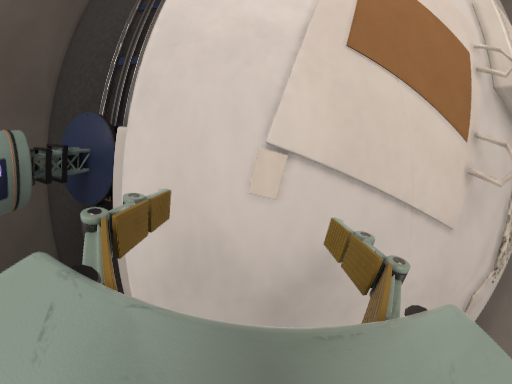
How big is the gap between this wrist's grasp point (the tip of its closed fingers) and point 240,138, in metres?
0.14

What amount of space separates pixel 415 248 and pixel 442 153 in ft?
0.71

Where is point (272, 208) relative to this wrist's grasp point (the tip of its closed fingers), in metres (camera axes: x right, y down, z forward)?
(0.032, -0.003, 0.107)

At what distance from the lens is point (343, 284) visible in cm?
34.0

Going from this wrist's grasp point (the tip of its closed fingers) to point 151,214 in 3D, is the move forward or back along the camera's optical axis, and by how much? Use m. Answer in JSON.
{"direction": "back", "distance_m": 0.044}

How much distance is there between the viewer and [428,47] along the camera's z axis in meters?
0.23

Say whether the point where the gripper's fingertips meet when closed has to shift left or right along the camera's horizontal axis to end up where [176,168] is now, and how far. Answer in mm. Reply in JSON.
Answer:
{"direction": "left", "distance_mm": 117}

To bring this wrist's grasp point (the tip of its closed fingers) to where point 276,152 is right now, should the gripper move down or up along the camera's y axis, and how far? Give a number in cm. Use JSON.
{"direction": "up", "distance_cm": 8.6}

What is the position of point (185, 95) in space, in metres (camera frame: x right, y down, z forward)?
(-0.108, -0.148, 0.267)

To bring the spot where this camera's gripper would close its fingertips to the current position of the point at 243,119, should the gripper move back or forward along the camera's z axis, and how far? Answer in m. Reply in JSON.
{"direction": "forward", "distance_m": 0.079}

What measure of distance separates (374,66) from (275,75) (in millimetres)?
178

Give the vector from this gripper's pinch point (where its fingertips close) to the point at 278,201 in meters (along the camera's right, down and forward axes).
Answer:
(0.041, -0.014, 0.105)

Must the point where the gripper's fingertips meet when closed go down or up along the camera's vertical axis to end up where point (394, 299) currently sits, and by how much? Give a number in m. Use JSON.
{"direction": "down", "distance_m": 0.031}

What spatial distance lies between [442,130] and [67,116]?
1.96 m

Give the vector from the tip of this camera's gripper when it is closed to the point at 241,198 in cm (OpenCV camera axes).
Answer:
(-1.6, -1.8, 10.3)

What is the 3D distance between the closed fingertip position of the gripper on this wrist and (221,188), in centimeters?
11.5

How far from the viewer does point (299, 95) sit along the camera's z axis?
0.26 meters

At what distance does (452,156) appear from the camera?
0.917ft

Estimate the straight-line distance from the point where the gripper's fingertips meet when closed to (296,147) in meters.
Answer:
0.14

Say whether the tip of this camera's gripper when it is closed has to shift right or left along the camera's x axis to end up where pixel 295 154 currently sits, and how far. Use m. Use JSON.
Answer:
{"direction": "right", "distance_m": 0.065}
